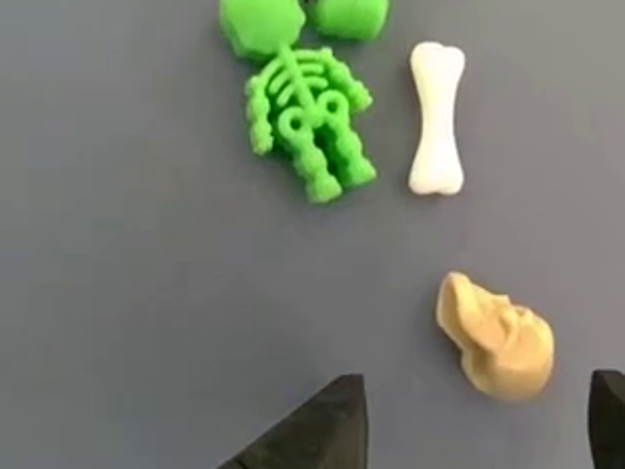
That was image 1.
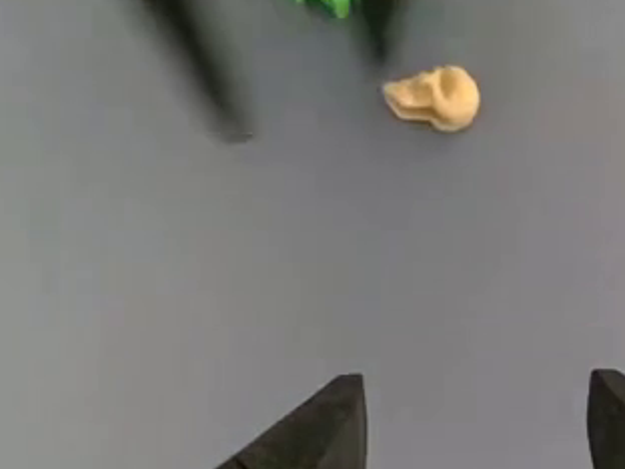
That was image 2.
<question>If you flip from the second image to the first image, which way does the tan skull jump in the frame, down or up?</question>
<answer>down</answer>
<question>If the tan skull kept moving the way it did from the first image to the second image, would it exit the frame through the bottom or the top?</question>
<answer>the top</answer>
